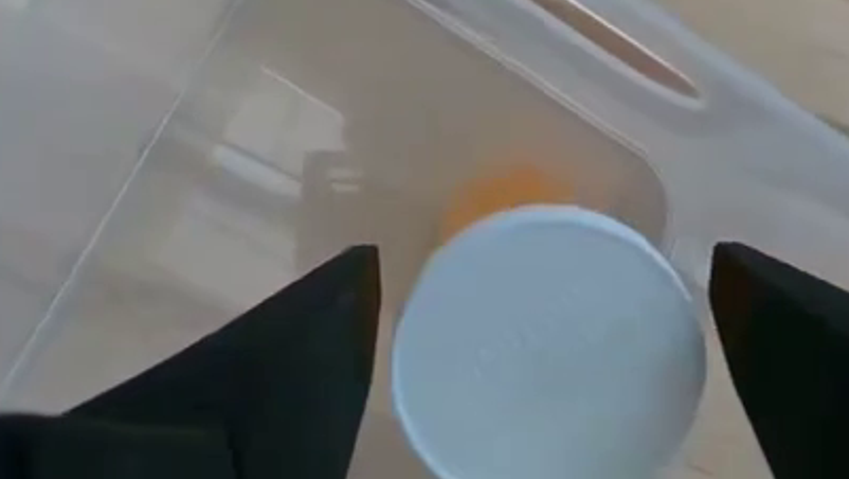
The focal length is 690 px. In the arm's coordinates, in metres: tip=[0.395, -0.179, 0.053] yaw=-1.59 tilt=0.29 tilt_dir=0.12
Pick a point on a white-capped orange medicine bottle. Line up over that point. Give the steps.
White-capped orange medicine bottle: at (538, 355)
Spot straight below the gripper: (559, 266)
Gap right in the picture ≈ -0.003 m
Gap up in the picture ≈ -0.010 m
Picture right, in the arm's axes = (cos(yaw), sin(yaw)) = (cos(-1.59), sin(-1.59)) = (-0.019, -1.000)
Picture up, in the arm's axes = (-sin(yaw), cos(yaw)) = (1.000, -0.019)
Move = gap right · picture right + gap up · picture up = -0.003 · (-0.019, -1.000) + (-0.010) · (1.000, -0.019) = (-0.010, 0.003) m
Goal = tip + move = (0.395, -0.179) + (-0.010, 0.003) = (0.385, -0.176) m
Length of the move = √((-0.010)² + 0.003²) = 0.010 m
Lined up before moving (within 0.02 m)? 0.010 < 0.02, so yes
